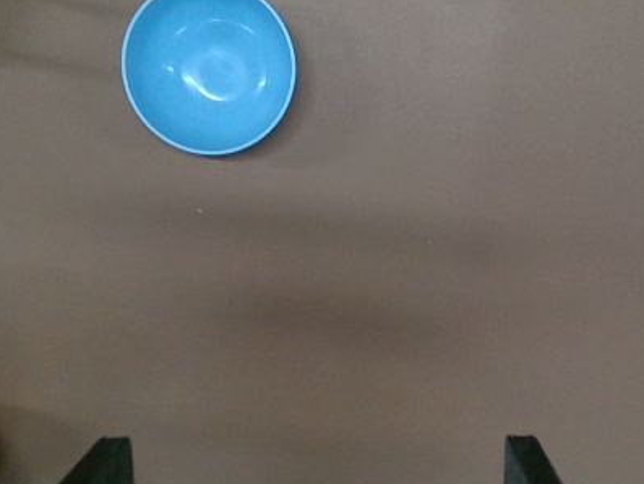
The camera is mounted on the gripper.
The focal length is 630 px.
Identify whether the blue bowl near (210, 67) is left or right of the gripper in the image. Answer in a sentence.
For alignment with the blue bowl near (210, 67), the direction of travel is left.
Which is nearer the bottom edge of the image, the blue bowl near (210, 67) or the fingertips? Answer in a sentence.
The fingertips are nearer the bottom of the image than the blue bowl near (210, 67).
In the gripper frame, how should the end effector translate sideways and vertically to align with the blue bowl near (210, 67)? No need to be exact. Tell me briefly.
Move the gripper 12 cm left and 15 cm up.
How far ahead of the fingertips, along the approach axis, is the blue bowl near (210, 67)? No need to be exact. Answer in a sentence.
For the fingertips to be even with the blue bowl near (210, 67), the arm must advance 37 cm.
